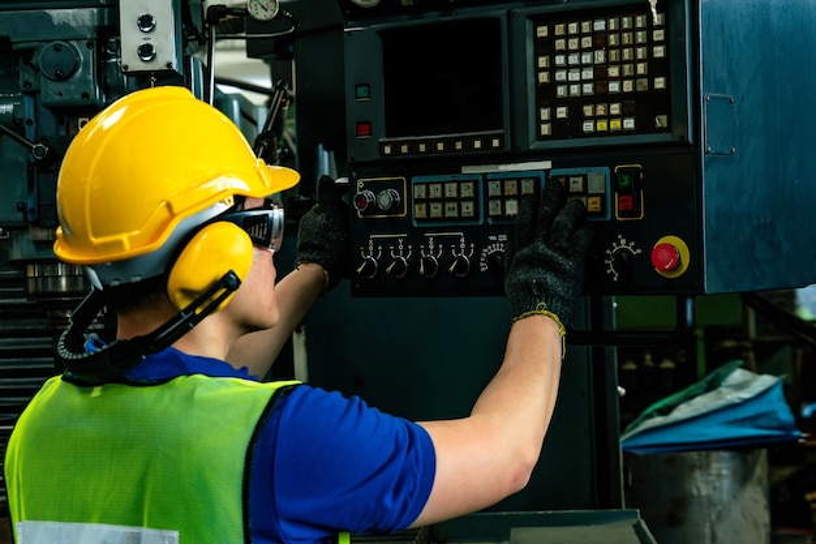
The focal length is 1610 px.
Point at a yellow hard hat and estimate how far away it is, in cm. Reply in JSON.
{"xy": [153, 175], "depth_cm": 190.2}
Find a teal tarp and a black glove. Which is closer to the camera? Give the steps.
Teal tarp: pixel (716, 415), depth ≈ 351.3 cm
Black glove: pixel (546, 256), depth ≈ 213.9 cm
Comparison: 213.9 < 351.3
Closer: black glove
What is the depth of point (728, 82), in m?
2.184
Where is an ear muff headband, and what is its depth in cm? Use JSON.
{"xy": [134, 346], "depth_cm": 185.8}
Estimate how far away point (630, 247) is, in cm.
217.5
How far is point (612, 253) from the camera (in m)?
2.188
